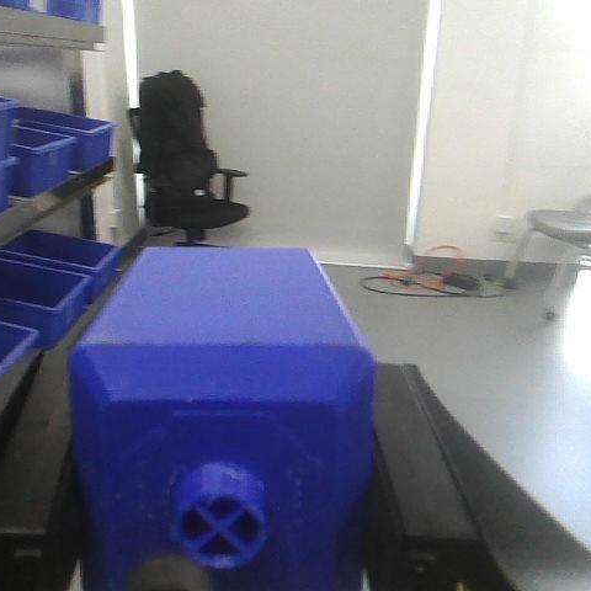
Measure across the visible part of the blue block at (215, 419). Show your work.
Physical size ≈ 4.1 cm
Edges: (72, 419), (372, 419)
Size in pixels = 372 - 72 = 300 px
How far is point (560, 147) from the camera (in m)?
3.794
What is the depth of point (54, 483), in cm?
8.1
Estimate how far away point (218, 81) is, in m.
4.180
